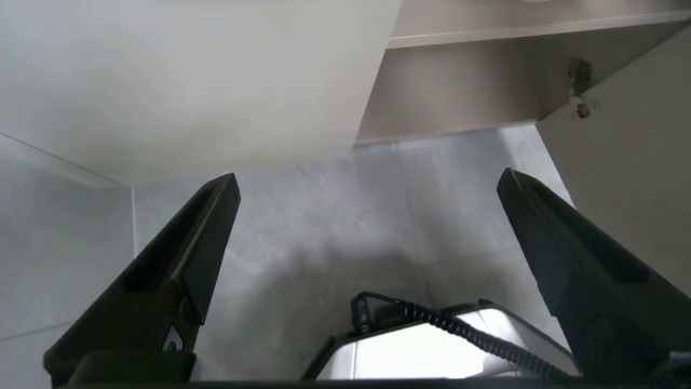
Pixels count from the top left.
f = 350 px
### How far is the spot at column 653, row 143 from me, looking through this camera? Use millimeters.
481 mm

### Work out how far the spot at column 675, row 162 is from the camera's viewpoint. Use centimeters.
46.3 cm

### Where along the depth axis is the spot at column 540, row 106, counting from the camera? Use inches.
26.1 in

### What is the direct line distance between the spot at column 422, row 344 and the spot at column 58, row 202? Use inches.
21.0 in

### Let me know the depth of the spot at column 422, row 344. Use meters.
0.463 m

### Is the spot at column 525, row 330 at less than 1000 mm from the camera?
yes

